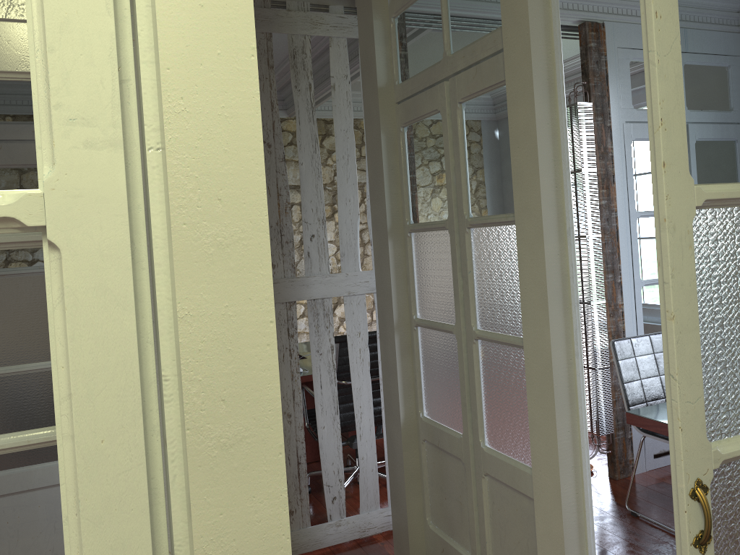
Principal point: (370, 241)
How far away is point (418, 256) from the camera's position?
2.89 m

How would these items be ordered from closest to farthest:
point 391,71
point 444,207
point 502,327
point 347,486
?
point 502,327
point 444,207
point 391,71
point 347,486

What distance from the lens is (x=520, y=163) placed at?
78.8 inches

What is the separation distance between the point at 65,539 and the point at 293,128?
5.75 metres

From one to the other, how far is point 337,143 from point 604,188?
1700mm

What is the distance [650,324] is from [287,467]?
242 cm

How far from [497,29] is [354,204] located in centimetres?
135

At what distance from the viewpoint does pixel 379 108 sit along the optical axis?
2.94 m

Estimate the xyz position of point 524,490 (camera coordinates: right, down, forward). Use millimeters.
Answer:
(539, 869, 2236)

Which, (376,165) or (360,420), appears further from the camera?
(360,420)

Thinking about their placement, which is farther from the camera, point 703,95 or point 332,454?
point 332,454

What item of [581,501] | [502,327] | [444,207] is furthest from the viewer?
[444,207]

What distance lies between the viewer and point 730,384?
1.09 metres

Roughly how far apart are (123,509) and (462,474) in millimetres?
2214

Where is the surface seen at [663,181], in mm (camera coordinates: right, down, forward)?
(466, -95, 1018)

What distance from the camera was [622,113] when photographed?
3962 millimetres

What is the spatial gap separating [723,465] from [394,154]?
210cm

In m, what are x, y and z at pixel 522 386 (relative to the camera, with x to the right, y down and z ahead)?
(0.53, 0.51, 2.23)

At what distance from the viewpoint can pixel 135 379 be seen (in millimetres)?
660

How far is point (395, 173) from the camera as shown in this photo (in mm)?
2961

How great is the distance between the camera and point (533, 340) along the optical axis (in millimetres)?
2001

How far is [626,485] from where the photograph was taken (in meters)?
3.78
